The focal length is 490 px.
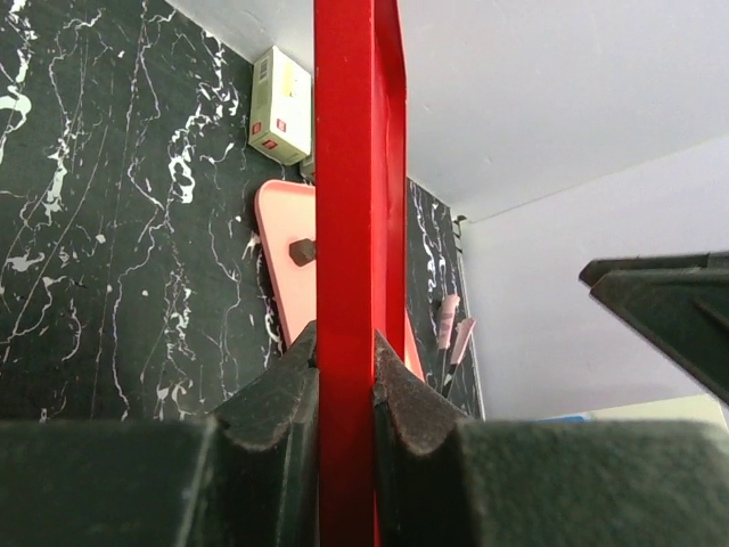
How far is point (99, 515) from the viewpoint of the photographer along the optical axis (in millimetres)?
29

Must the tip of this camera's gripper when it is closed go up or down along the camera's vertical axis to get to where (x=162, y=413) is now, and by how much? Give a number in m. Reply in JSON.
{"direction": "down", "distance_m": 0.079}

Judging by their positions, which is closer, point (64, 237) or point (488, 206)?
point (64, 237)

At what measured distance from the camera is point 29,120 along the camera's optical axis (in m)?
0.322

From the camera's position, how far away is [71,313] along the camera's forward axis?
310 millimetres

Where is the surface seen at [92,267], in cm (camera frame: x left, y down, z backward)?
(18.6, -0.4, -33.0)

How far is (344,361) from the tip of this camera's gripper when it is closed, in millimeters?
51

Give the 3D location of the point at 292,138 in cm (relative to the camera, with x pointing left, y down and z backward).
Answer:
(7.3, -13.6, -49.8)

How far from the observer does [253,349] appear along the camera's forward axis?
42.7 centimetres

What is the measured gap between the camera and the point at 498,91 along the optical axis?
62.7cm

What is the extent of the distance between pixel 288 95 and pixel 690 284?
425 mm

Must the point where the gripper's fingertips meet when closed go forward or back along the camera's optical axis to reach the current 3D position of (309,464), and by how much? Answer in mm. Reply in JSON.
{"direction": "back", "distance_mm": 64}

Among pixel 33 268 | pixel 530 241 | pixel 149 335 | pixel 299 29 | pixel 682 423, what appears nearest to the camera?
pixel 682 423

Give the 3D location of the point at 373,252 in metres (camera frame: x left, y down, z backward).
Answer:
(-0.002, -0.004, -0.100)

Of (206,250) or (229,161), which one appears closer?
(206,250)

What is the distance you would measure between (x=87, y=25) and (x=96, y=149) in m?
0.107

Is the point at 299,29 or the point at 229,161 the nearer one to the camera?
the point at 229,161

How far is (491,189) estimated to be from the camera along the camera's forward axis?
2.791ft

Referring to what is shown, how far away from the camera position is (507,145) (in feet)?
2.403

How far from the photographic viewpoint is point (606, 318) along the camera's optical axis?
2.513 ft

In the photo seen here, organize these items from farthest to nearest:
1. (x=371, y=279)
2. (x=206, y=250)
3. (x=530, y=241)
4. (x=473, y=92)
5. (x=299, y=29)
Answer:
(x=530, y=241), (x=473, y=92), (x=299, y=29), (x=206, y=250), (x=371, y=279)

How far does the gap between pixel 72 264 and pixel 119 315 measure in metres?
0.045

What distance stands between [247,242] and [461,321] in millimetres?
429

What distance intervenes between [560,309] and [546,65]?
391 millimetres

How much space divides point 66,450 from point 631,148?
870 mm

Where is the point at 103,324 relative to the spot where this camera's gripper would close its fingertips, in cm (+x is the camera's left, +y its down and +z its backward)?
(17.0, 1.5, -17.7)

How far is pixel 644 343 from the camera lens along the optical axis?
28.62 inches
